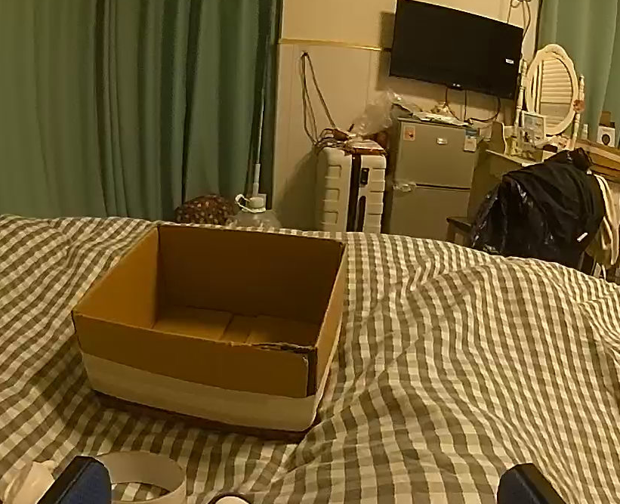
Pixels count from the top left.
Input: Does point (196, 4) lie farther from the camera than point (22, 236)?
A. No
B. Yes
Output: B.
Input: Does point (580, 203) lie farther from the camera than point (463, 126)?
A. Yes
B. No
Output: B.
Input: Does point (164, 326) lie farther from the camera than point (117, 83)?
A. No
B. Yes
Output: A.
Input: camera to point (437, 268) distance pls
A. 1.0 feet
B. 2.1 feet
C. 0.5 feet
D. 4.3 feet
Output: B.
